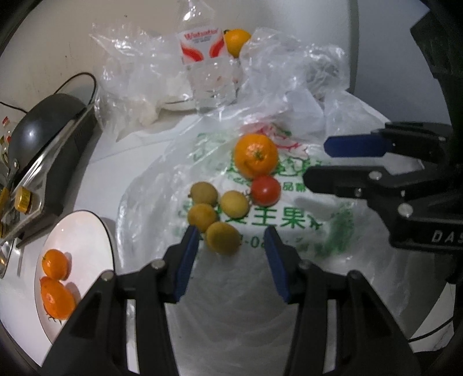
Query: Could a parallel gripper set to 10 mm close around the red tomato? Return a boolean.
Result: False
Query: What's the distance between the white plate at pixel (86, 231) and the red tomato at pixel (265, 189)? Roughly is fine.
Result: 201 mm
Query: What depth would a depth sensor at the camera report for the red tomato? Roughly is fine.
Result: 150 mm
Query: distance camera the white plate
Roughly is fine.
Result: 150 mm
